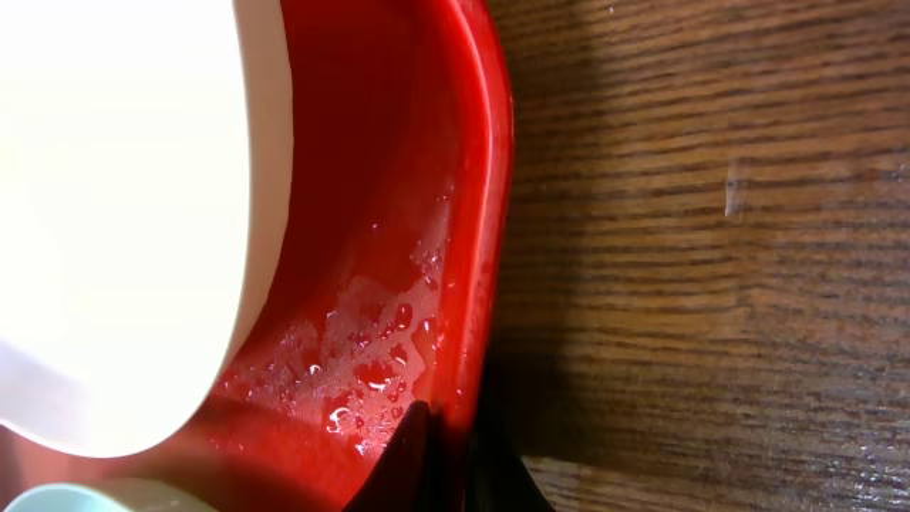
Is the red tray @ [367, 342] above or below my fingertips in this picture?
above
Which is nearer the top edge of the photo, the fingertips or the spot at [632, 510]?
the fingertips
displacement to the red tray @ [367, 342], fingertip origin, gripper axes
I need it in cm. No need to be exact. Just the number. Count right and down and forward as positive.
(-2, -1, 2)
